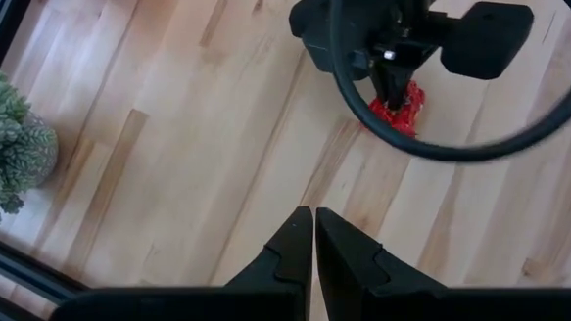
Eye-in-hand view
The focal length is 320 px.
[request] Compute the norm of the vector from the surface at <30, 196> to the surface at <565, 196>. Measure in millimetres.
[reply] 574
[request] If you stretched a string from the surface at <239, 265> straight to the surface at <396, 86>, how long would it be in millimetres?
[reply] 239
[request] Could you check which is nearer to the camera, the surface at <30, 196> or the surface at <528, 11>?
[reply] surface at <528, 11>
